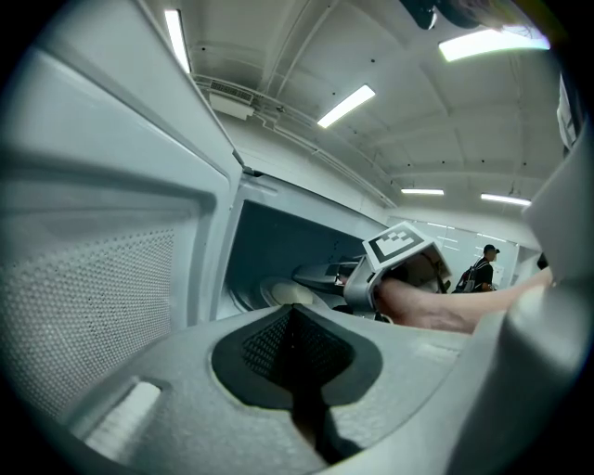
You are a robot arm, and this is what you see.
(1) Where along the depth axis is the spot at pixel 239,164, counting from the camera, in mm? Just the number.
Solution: 108
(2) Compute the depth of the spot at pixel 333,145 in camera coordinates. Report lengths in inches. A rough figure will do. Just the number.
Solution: 123
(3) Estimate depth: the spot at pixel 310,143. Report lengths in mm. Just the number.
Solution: 2888
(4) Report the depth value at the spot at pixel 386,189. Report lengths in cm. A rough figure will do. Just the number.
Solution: 398
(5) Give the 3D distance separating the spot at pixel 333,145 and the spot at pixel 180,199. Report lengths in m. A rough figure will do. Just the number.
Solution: 3.94
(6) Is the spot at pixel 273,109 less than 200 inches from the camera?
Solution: Yes.
